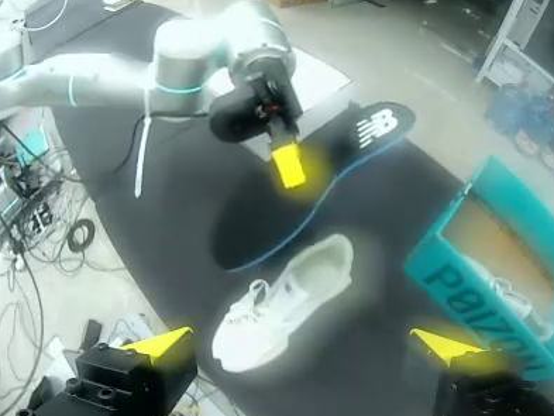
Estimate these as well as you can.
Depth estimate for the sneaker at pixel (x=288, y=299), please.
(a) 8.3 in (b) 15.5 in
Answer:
b
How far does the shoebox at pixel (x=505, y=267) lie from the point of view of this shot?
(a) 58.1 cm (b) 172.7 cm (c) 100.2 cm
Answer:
a
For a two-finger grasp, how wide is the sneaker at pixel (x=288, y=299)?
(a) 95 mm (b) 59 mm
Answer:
a
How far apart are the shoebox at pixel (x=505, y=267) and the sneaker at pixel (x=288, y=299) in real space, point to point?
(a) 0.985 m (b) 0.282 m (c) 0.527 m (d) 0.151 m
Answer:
c
